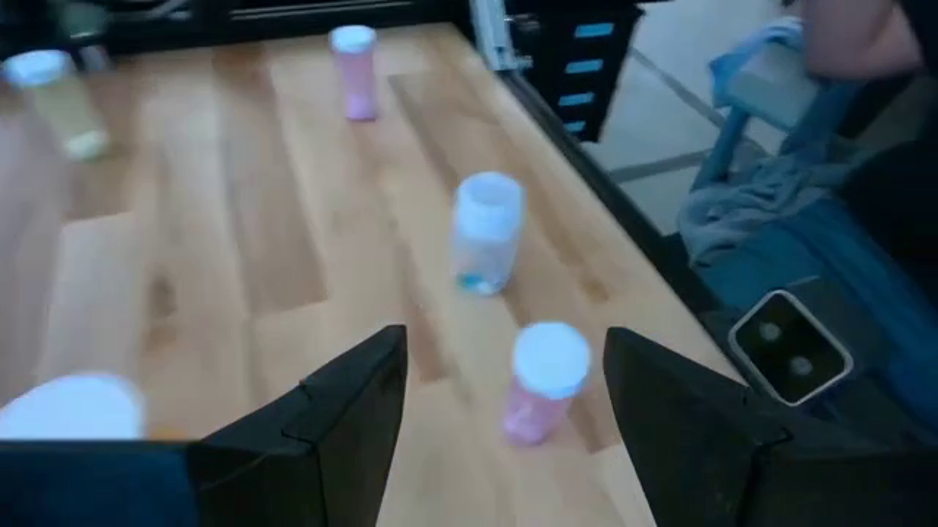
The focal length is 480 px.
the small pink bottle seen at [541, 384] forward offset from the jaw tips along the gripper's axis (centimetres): 4.2
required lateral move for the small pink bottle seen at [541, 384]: right
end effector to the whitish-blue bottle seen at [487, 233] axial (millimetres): 116
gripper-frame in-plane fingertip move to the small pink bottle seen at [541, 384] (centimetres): 1.3 right, 3.8 down
